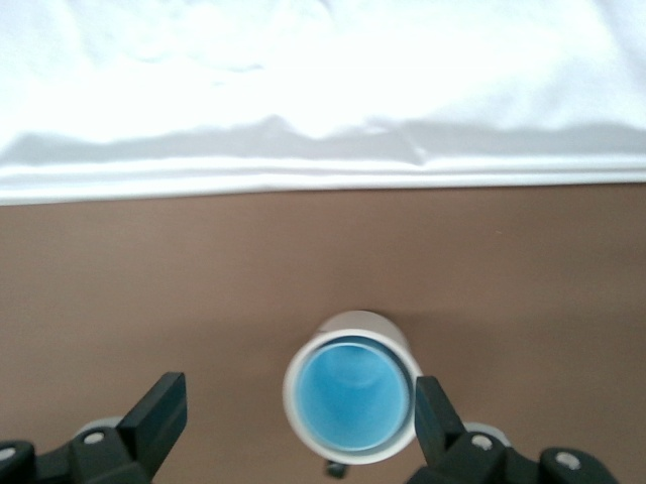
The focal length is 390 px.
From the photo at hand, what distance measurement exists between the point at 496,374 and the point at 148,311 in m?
0.322

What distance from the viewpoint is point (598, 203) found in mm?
315

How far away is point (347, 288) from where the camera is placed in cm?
34.6

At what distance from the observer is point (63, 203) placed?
1.246 feet

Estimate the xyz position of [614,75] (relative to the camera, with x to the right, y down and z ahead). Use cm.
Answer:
(22.6, -13.4, 30.4)

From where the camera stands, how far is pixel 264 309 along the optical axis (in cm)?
35.8

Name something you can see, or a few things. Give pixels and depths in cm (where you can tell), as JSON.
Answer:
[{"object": "blue cup", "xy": [353, 398]}, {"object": "mug", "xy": [348, 325], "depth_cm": 28.8}]

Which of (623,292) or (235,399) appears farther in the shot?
(235,399)

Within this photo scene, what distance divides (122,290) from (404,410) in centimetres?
28.3

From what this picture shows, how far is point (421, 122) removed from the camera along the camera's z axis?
1.069 ft

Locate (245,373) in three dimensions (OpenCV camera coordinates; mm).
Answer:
(-75, 119, 363)

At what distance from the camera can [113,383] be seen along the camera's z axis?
1.254 feet

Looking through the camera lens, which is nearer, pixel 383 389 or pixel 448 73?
pixel 383 389

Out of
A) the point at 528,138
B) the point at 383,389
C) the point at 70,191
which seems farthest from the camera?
the point at 70,191

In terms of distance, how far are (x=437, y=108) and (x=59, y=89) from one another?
35.3cm

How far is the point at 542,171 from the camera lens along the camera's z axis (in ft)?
1.028

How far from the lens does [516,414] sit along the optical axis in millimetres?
332

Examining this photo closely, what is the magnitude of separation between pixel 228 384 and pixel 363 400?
14.5 cm
